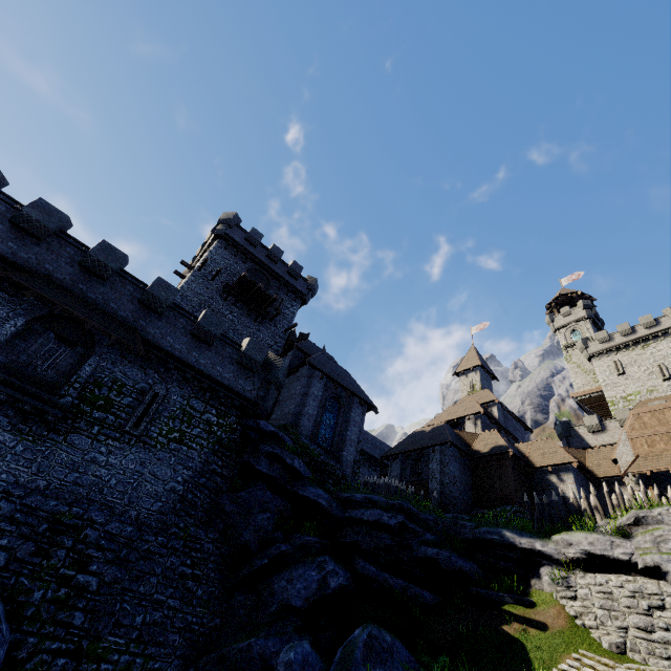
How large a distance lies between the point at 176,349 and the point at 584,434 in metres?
43.0

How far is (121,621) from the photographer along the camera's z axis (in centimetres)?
1211

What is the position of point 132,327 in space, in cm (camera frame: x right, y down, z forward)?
(-1014, -39, 1677)

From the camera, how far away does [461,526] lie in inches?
687

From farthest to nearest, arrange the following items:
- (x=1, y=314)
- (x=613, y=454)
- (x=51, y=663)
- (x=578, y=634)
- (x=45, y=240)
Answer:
(x=613, y=454)
(x=45, y=240)
(x=1, y=314)
(x=578, y=634)
(x=51, y=663)

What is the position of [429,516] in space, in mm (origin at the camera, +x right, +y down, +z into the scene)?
(4886, 9417, 17469)

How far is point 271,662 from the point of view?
39.4 ft

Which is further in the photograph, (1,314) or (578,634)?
(1,314)

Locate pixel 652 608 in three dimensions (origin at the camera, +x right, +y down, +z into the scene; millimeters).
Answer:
(11351, 9775, 12008)

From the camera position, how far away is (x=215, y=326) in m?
19.2

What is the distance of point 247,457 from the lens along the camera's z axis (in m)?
17.5

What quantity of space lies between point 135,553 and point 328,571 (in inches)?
308

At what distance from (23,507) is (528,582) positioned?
20.6 meters

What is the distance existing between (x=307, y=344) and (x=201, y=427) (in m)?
13.8

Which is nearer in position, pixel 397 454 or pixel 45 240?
pixel 45 240

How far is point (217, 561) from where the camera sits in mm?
14859

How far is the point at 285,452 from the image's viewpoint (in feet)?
59.3

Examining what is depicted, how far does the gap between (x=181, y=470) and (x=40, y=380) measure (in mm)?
7088

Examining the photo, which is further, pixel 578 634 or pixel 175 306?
pixel 175 306

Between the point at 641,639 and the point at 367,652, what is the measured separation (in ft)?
31.7

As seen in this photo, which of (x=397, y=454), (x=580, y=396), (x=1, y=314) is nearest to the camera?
(x=1, y=314)

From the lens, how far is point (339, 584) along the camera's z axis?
14203 mm

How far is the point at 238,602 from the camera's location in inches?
563
